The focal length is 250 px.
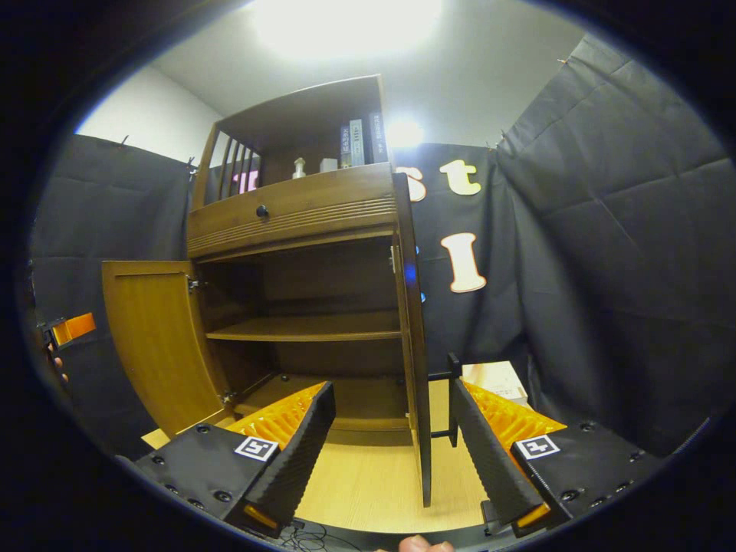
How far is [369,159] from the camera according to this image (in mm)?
521

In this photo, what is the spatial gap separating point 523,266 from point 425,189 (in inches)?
23.83

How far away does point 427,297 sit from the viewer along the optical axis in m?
1.013

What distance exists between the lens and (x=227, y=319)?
573mm

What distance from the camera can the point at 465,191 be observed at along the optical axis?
3.449 ft

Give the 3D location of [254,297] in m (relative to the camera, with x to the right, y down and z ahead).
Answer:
(-0.358, 0.074, 0.708)

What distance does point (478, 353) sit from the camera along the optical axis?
3.063 feet

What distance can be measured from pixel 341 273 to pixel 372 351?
284 millimetres

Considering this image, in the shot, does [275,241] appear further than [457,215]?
No

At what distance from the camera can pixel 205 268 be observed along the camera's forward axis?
510 millimetres

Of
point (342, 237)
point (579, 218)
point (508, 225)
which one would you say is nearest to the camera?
point (342, 237)

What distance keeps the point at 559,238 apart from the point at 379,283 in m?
0.670

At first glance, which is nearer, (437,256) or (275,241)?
(275,241)

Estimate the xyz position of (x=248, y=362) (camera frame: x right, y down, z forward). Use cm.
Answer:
(-36.4, 28.6, 63.3)

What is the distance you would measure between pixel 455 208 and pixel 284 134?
32.01 inches

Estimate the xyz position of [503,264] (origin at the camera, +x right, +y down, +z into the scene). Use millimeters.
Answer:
(595, -63, 967)

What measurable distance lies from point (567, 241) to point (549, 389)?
0.682 metres

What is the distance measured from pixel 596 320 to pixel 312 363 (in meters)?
0.960

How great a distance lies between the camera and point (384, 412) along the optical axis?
1.585ft

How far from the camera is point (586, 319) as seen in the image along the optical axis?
56.6 centimetres

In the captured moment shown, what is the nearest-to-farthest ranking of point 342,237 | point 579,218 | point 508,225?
point 342,237, point 579,218, point 508,225

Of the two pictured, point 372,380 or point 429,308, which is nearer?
point 372,380

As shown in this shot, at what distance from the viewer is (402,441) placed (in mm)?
435
